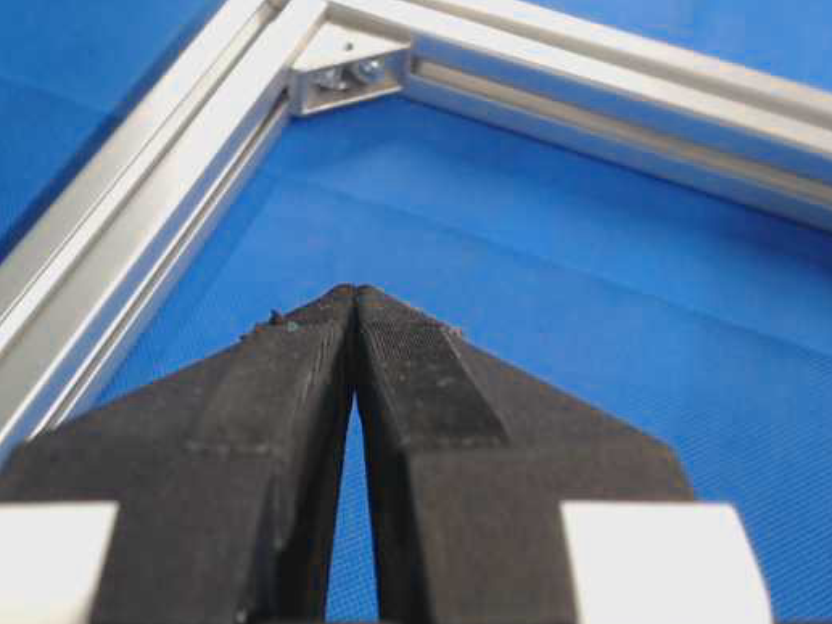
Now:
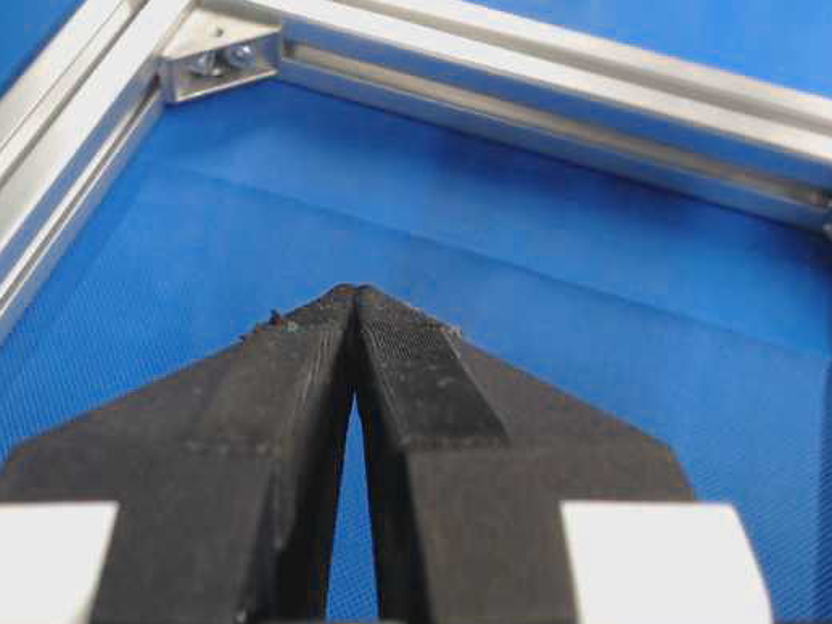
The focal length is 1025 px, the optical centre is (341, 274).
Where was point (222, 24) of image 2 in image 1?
[352, 39]
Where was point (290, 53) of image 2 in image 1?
[416, 70]
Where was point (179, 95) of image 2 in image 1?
[306, 108]
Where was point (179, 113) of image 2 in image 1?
[307, 126]
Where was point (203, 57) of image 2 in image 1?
[331, 70]
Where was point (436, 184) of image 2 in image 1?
[558, 206]
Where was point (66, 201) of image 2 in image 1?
[195, 210]
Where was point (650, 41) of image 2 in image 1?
[776, 68]
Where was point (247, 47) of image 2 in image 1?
[375, 62]
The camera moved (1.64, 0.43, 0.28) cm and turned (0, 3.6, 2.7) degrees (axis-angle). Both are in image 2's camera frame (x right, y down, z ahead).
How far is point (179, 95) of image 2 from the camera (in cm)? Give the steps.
Same point in image 1: (306, 108)
Lens distortion: small
Without the rotation = (306, 108) rotated by (0, -3.6, -2.7) degrees = (233, 111)
Shift in x = 233 − 179 = 54 px
Pixels from centre = 233 − 341 = -108 px
Depth = (focal length × move right − pixels from centre × move ahead) / shift = (1025 × 1.64 − (-108) × 0.28) / 54 = (1681 − (-30.24)) / 54 = 1711.24 / 54 = 31.7 cm
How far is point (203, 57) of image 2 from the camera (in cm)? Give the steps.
Same point in image 1: (331, 70)
Lens distortion: small
Without the rotation = (331, 70) rotated by (0, -3.6, -2.7) degrees = (257, 72)
Shift in x = 257 − 203 = 54 px
Pixels from centre = 257 − 341 = -84 px
Depth = (focal length × move right − pixels from centre × move ahead) / shift = (1025 × 1.64 − (-84) × 0.28) / 54 = (1681 − (-23.52)) / 54 = 1704.52 / 54 = 31.6 cm
